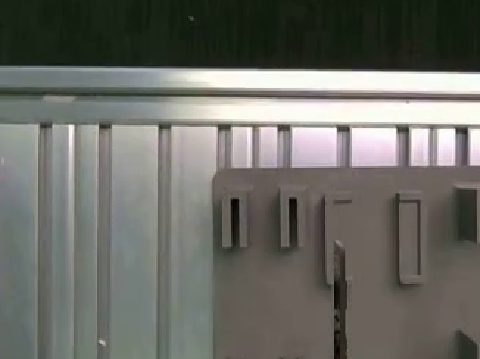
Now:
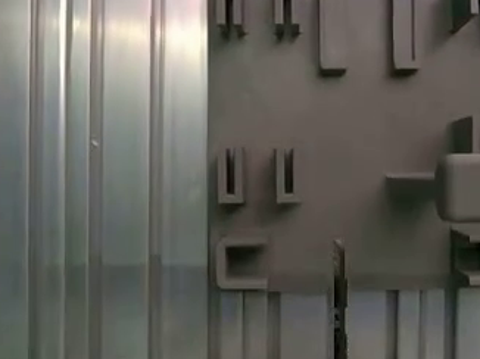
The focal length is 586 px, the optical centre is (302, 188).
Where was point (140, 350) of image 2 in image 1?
out of view
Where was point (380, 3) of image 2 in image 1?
[385, 210]
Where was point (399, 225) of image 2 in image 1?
out of view
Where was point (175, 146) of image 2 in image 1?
[182, 351]
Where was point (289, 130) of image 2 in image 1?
[294, 338]
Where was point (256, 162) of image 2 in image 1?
out of view
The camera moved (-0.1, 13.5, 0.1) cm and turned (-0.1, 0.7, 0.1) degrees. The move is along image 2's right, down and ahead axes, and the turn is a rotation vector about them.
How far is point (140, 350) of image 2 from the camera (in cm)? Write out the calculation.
Same point in image 1: out of view, so can't triangulate
Estimated depth ≈ 38.5 cm
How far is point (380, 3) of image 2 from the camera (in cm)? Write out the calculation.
Same point in image 1: (385, 210)
Lens distortion: small
With the camera's turn undone = (385, 210) rotated by (0.1, -0.7, -0.1) degrees = (378, 209)
Disparity in y = 209 − 3 = 206 px
Pixels from centre = 209 − 188 = 21 px
Depth = (focal length × move down − pixels from centre × move ahead) ÷ disparity = (586 × 13.5 − 21 × 0.1) ÷ 206 = (7911 − 2.1) ÷ 206 = 7908.9 ÷ 206 = 38.4 cm
